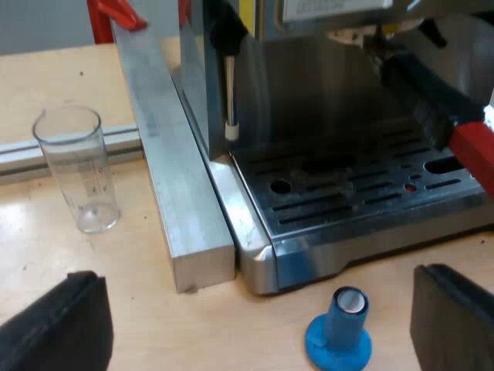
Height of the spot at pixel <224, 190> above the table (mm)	52
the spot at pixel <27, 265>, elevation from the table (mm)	0
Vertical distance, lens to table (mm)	346
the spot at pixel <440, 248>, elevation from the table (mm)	0
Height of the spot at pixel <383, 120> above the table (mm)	60
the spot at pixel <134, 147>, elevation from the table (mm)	18
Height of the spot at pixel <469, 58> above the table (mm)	113
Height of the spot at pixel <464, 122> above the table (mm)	195
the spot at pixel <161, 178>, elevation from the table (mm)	51
